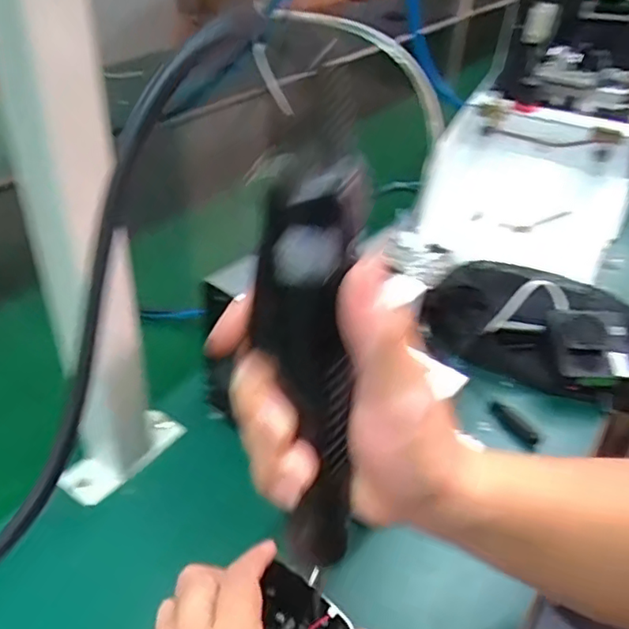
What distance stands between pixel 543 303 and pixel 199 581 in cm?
42.4

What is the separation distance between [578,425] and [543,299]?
0.126m

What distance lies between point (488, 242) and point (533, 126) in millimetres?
158

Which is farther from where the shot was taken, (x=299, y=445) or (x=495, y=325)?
(x=495, y=325)

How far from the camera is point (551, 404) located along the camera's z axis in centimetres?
58.2

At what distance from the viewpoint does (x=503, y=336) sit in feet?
2.013

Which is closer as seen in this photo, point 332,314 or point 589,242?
point 332,314

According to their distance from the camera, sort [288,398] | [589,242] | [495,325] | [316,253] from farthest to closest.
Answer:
[589,242]
[495,325]
[288,398]
[316,253]

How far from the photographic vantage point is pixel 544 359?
1.953 feet

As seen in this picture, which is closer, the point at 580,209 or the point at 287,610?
the point at 287,610

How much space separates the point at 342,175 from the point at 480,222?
2.000 ft

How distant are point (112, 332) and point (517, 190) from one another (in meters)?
0.569

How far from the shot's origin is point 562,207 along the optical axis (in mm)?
777

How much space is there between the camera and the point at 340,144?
0.219 metres

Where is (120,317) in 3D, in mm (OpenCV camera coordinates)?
(-129, 2, 399)

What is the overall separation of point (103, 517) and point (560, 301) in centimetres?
46.1

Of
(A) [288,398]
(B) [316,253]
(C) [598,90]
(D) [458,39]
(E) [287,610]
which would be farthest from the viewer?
(D) [458,39]

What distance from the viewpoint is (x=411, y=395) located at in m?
0.242

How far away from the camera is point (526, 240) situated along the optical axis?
81.2 centimetres

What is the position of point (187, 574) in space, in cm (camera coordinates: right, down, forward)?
(-7.5, 15.5, 35.7)

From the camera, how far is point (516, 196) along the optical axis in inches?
30.40

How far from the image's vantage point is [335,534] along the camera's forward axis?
298 millimetres

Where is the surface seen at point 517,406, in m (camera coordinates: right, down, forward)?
(0.193, 0.088, 0.570)
